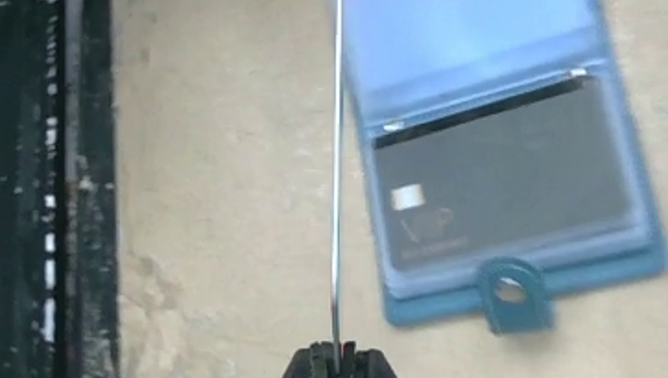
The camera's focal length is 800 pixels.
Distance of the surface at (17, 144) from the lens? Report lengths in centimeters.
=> About 40 cm.
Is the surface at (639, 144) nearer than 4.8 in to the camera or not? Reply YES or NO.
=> NO.
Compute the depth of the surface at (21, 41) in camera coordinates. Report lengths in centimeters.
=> About 42 cm.
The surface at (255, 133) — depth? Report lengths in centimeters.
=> The camera is 35 cm from the surface at (255, 133).
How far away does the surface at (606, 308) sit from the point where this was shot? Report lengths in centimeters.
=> Estimated at 28 cm.
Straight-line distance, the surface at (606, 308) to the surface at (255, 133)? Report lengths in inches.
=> Around 6 in.
